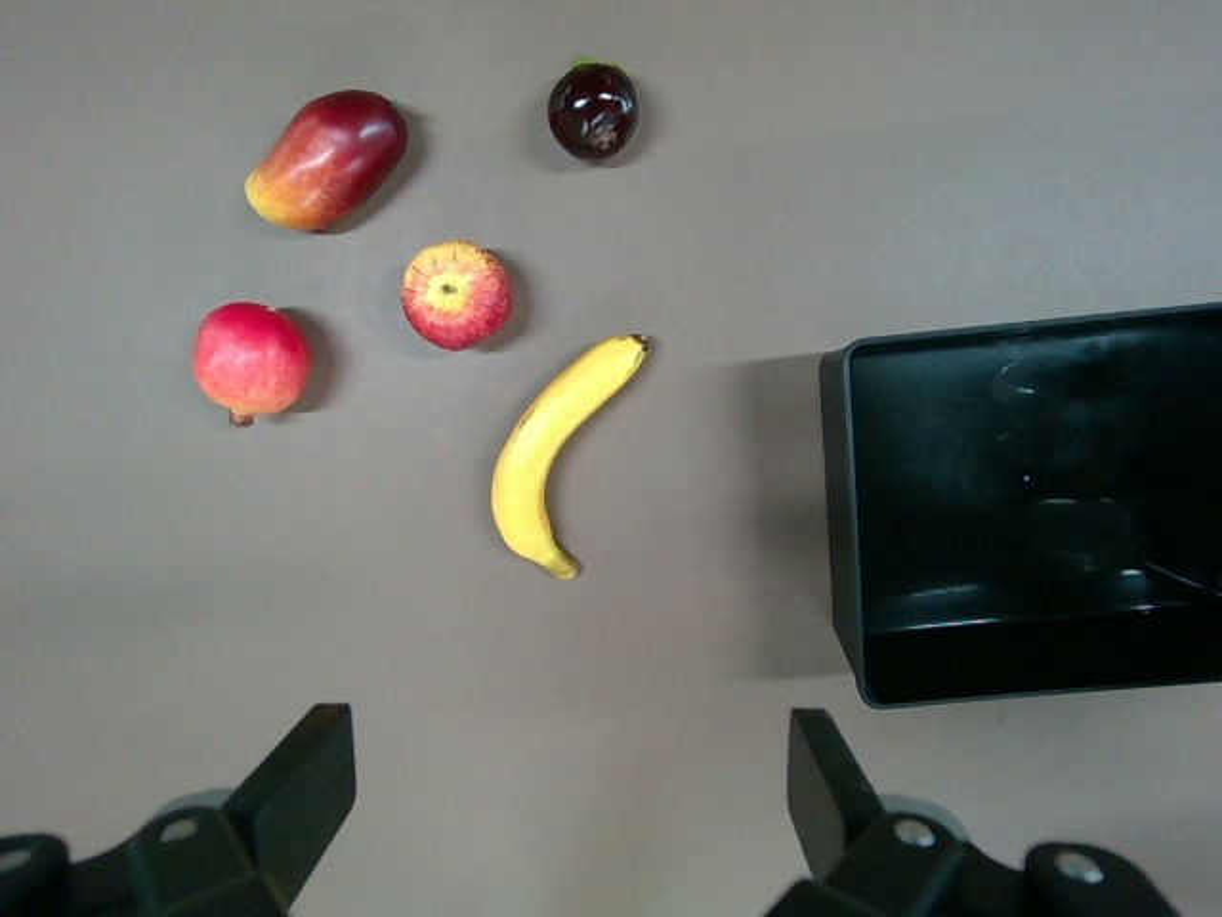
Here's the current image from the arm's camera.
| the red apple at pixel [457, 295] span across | 7.1 cm |
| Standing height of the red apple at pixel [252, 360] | 7.1 cm |
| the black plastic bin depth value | 56.2 cm |
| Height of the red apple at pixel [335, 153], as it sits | 5.4 cm |
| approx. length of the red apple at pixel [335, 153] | 11.2 cm |
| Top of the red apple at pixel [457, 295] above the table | 6.4 cm |
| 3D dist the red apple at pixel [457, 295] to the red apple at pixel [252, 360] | 14.6 cm |
